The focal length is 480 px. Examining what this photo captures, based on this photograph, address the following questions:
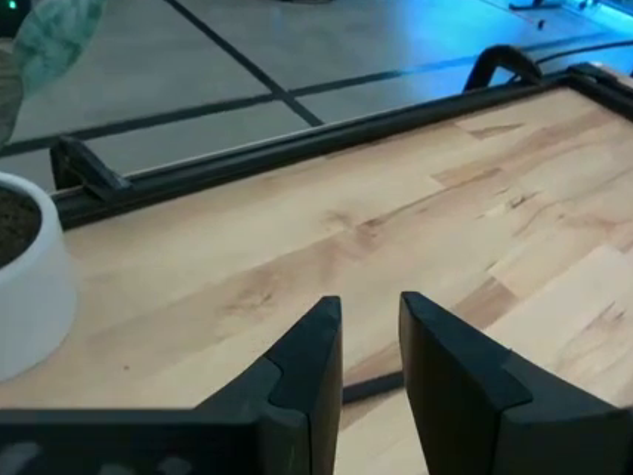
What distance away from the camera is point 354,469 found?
0.852 feet

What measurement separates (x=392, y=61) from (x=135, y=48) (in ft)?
4.698

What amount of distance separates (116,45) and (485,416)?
8.813ft

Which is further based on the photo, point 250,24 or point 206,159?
point 250,24

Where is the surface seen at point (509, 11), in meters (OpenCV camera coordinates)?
(1.685, -1.978, 4.107)

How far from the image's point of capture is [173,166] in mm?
396

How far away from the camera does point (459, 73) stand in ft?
9.528

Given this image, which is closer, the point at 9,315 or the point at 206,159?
the point at 9,315

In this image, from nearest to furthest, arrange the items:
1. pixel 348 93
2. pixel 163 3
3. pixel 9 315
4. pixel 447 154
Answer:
pixel 9 315 → pixel 447 154 → pixel 348 93 → pixel 163 3

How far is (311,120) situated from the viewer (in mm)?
2163

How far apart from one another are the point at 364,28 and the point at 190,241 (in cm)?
315.5

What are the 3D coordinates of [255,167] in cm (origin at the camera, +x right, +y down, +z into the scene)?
(-5.5, -6.3, 43.2)

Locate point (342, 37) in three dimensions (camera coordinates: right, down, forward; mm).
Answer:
(161, -1243, 2959)

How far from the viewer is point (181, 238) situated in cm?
36.0

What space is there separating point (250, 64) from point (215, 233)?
229.9 centimetres

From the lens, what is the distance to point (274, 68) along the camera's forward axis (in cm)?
247.7

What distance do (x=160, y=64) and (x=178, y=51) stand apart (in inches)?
7.42

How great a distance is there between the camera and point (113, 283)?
0.320 meters

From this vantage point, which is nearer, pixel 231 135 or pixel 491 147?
pixel 491 147

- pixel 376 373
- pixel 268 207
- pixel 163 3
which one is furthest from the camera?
pixel 163 3

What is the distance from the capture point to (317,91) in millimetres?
2381

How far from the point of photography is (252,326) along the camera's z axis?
0.315 m

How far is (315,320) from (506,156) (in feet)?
1.681
